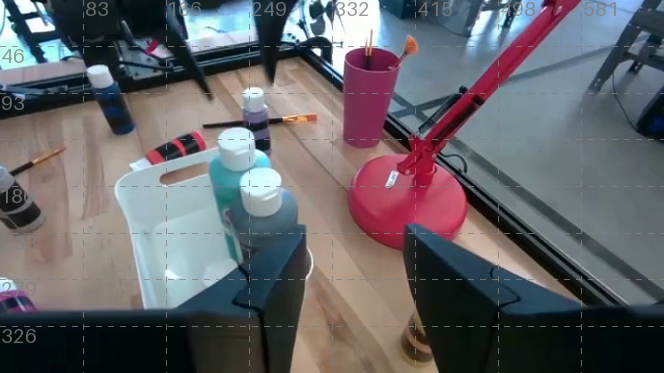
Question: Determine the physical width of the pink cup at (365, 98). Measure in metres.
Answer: 0.064 m.

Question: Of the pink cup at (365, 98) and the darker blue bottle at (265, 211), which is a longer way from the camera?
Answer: The pink cup.

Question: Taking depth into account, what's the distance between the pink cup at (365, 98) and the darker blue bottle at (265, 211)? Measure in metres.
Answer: 0.284 m.

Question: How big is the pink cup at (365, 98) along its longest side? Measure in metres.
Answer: 0.128 m.

